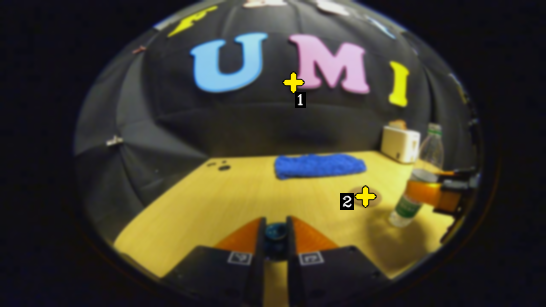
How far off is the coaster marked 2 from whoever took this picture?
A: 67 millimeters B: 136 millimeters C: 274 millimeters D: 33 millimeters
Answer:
C
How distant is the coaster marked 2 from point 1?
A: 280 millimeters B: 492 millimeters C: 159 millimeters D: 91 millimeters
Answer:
B
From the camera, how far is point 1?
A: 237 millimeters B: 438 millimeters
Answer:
B
